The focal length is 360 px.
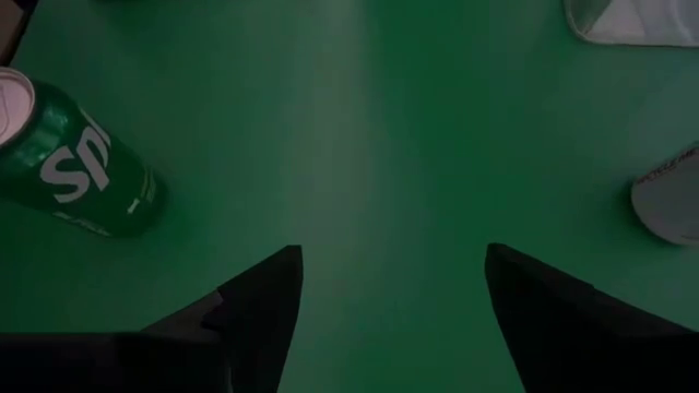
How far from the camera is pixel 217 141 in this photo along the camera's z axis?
30.9 cm

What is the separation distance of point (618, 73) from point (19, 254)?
1.767 ft

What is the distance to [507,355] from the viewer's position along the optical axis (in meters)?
0.243

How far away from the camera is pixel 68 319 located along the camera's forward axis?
253 mm

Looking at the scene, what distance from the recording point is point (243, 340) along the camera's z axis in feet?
0.212

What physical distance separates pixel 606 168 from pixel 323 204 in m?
0.239

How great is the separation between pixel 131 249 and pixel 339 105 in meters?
0.207

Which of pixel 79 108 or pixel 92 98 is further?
pixel 92 98

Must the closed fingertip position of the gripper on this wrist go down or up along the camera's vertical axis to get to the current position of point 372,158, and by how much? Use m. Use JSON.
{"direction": "up", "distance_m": 0.051}

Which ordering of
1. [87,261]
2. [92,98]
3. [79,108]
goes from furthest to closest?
1. [92,98]
2. [87,261]
3. [79,108]

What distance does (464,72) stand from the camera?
1.099 feet

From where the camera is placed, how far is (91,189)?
0.215 m

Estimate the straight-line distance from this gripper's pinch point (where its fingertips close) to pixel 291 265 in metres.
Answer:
0.032

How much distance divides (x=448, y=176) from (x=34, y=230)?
13.18 inches

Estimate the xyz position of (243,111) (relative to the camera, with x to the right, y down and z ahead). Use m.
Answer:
(-0.099, -0.077, 0.320)

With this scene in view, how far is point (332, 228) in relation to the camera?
10.98 inches

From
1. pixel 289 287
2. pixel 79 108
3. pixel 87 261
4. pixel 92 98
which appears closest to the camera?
pixel 289 287

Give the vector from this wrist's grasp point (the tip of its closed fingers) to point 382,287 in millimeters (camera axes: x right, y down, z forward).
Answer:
(12, 48, 152)

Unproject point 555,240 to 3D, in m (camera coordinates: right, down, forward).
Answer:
(0.157, 0.034, 0.274)

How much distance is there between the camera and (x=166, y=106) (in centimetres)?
32.3

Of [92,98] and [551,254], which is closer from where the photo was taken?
[551,254]

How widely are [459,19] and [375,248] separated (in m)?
0.255

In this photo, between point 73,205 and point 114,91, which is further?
point 114,91

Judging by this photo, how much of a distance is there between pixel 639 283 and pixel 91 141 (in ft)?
1.259

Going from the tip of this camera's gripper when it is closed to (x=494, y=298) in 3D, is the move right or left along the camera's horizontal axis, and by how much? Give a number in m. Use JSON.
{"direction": "right", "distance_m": 0.029}

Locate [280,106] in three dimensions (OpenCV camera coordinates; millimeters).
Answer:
(-66, -82, 322)

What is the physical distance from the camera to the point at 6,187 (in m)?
0.182
